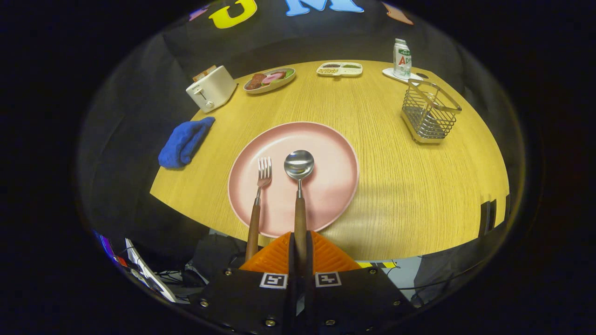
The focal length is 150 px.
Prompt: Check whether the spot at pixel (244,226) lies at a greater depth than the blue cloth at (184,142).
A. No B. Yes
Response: A

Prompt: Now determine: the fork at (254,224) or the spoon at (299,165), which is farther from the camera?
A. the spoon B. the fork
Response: A

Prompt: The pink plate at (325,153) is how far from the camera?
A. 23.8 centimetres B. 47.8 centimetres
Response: A

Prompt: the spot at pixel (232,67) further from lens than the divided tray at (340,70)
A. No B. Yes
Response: B

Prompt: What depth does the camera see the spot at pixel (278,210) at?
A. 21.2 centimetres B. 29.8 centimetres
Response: A

